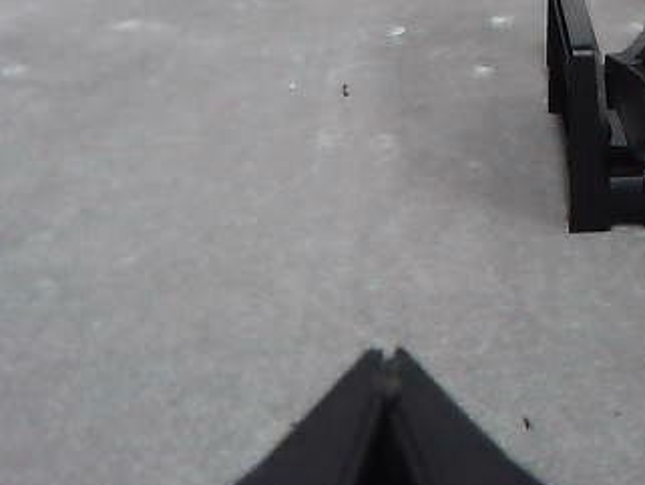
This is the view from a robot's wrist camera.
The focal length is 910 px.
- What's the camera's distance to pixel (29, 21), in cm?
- 63.6 cm
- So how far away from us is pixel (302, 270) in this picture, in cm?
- 36.1 cm
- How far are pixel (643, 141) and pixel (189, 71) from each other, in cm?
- 27.2 cm
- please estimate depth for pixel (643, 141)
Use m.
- 0.371 m
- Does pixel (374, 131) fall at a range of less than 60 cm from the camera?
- Yes
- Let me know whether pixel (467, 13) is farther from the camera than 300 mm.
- Yes
